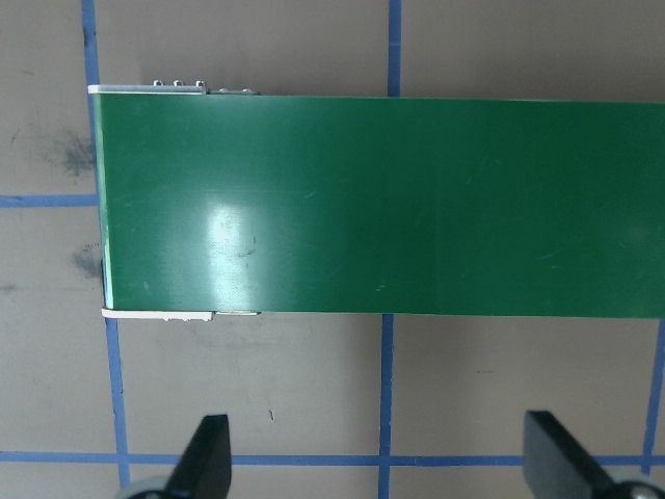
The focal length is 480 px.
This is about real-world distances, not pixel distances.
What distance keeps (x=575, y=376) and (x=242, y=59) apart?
0.393m

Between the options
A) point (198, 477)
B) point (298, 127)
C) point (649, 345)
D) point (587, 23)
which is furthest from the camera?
point (649, 345)

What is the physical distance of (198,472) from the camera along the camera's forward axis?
0.113 m

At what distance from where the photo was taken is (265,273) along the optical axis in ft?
1.110

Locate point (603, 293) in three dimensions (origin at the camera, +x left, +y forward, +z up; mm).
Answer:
(-187, 340, -33)

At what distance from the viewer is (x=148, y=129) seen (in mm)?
323

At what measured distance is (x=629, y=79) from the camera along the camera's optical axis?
1.258 feet

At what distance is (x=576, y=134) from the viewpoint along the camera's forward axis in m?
0.325

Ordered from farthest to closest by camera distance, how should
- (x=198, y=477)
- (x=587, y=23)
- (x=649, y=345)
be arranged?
(x=649, y=345) → (x=587, y=23) → (x=198, y=477)

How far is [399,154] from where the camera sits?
12.84 inches

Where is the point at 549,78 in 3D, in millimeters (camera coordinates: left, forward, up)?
(-169, 384, 135)

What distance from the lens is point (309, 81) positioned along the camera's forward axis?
1.264ft

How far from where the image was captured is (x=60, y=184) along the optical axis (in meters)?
0.400

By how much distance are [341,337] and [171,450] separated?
190 millimetres

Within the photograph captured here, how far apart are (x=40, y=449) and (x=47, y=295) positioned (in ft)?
0.487

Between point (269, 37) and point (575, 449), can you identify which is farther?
point (269, 37)

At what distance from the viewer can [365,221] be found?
0.333m

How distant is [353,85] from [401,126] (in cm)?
8.5

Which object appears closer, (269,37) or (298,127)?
(298,127)

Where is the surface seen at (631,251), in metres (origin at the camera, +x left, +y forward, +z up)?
(-0.206, 0.337, -0.003)

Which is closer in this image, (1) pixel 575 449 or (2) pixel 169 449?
(1) pixel 575 449

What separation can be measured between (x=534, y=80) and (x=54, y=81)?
1.269ft

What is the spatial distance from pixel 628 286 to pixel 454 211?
13.6 cm
